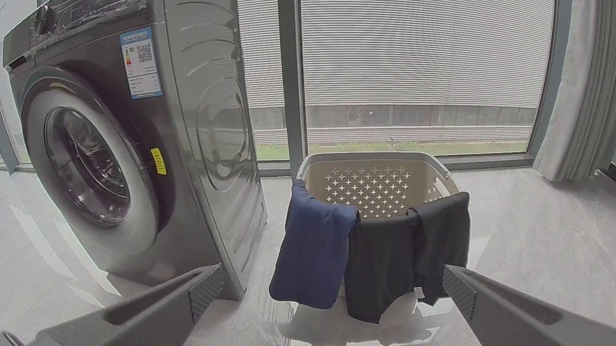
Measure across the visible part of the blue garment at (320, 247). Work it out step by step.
True span ≈ 13.8 cm
Edges: (283, 239), (348, 253)
Span in the image = sqrt((348 - 283)^2 + (253 - 239)^2) = 66 px
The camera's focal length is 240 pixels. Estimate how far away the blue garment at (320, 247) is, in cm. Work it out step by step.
Depth = focal length * true span / span in the image = 240 * 13.8 / 66 = 50.2 cm
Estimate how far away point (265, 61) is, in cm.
103.8
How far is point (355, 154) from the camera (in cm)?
68.6
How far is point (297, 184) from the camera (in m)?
0.54
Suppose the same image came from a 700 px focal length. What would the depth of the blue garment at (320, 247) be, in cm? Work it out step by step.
Depth = focal length * true span / span in the image = 700 * 13.8 / 66 = 146.4 cm
